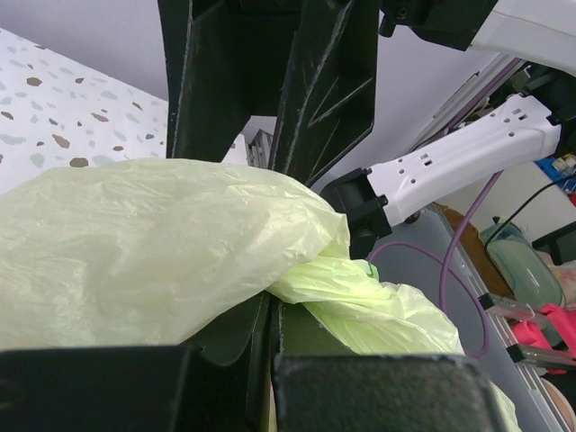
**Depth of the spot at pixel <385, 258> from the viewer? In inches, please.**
25.2 in

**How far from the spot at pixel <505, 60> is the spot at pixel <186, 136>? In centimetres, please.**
66.8 cm

